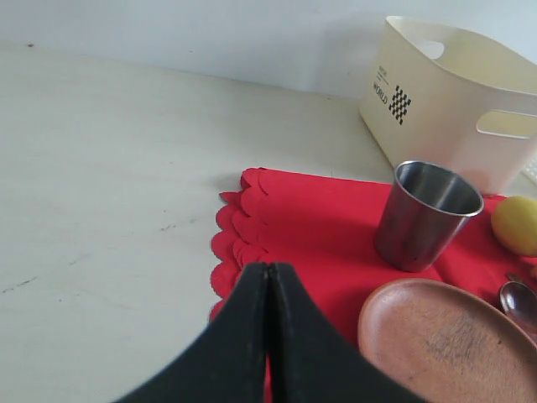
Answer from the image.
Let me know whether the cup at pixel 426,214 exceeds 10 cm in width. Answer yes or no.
no
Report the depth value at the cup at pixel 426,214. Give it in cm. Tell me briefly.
In this image, the depth of the cup at pixel 426,214 is roughly 33.0 cm.
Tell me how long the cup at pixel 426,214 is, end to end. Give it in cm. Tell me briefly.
End to end, the cup at pixel 426,214 spans about 9.7 cm.
